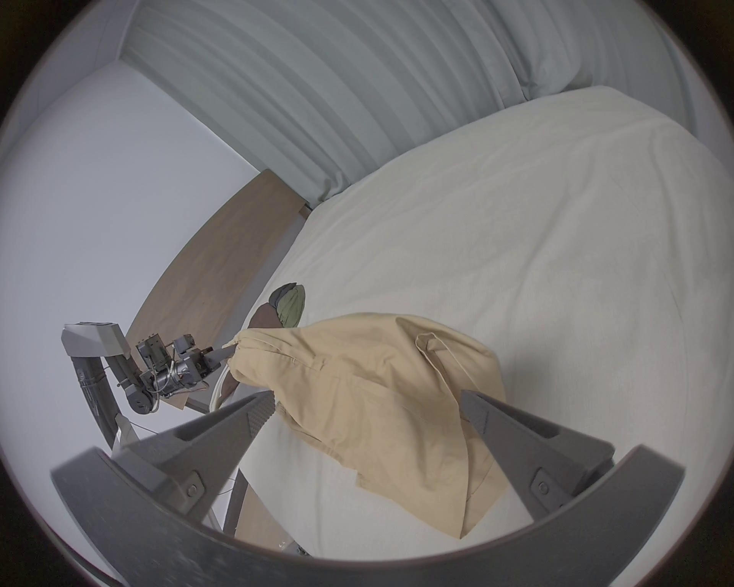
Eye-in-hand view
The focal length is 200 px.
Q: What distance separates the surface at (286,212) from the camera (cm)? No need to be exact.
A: 126 cm
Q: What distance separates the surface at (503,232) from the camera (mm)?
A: 283 mm
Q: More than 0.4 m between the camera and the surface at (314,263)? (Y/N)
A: Y
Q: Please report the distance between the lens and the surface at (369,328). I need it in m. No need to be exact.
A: 0.25 m
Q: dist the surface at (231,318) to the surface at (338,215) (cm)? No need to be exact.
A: 77 cm
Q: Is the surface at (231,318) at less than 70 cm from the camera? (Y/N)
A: N
